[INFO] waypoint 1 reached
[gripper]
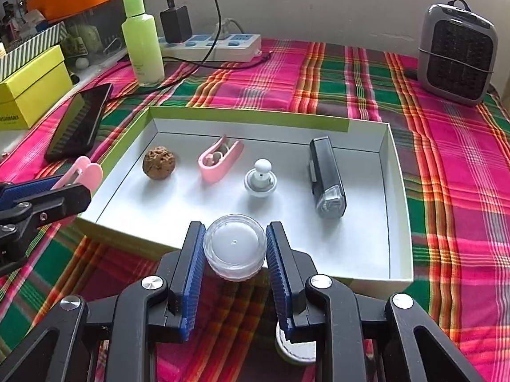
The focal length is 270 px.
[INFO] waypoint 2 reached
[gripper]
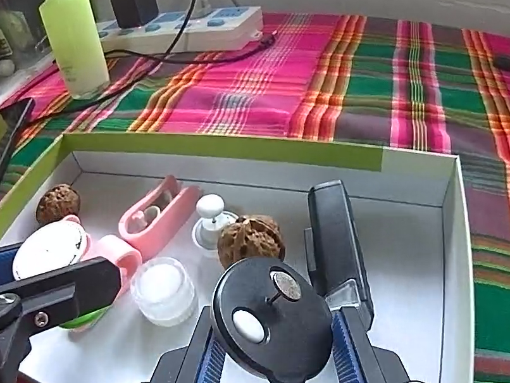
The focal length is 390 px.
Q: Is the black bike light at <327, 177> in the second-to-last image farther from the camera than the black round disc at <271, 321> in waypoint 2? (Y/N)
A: Y
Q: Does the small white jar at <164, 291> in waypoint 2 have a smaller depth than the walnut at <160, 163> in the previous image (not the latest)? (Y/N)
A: Y
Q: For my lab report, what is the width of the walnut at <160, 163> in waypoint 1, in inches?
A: 1.2 inches
